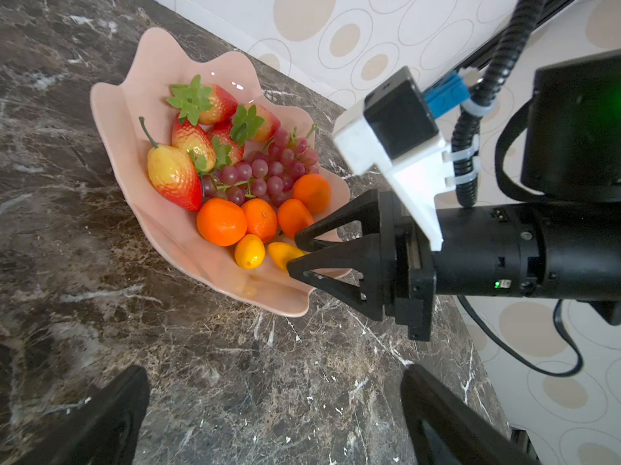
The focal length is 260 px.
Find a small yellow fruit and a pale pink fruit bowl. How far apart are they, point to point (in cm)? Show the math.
Small yellow fruit: at (249, 249), depth: about 22.1 cm
Pale pink fruit bowl: at (264, 286), depth: about 21.2 cm
Offset in the image plane: about 3.1 cm
Depth offset = 22.1 - 21.2 = 0.9 cm
Distance = sqrt(offset in the image plane^2 + depth offset^2) = sqrt(3.1^2 + 0.9^2) = 3.2 cm
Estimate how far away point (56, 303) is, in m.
0.16
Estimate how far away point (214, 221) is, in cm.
21.3
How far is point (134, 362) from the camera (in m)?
0.17
